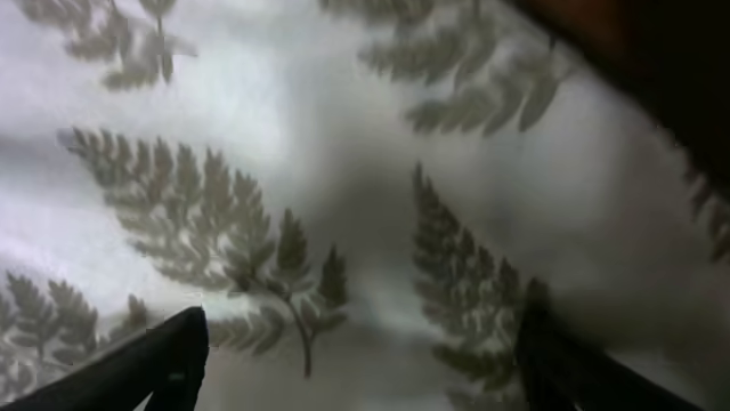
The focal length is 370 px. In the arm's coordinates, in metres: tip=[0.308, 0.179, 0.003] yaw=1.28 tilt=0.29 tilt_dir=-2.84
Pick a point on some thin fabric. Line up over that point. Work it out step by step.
Thin fabric: pixel (317, 167)
Going straight down, the gripper lands at: (363, 333)
Error right in the image ~ -0.012 m
Error up in the image ~ 0.043 m
Image right, in the arm's axes = (cos(yaw), sin(yaw)) = (cos(1.28), sin(1.28)) = (0.287, 0.958)
Image up, in the arm's axes = (-sin(yaw), cos(yaw)) = (-0.958, 0.287)
Move = error right * image right + error up * image up = -0.012 * (0.287, 0.958) + 0.043 * (-0.958, 0.287) = (-0.045, 0.001) m
Target = tip + move = (0.308, 0.179) + (-0.045, 0.001) = (0.263, 0.180) m
Length of the move = sqrt((-0.045)**2 + 0.001**2) = 0.045 m
Already lined up (within 0.02 m)? 0.045 >= 0.02, so no
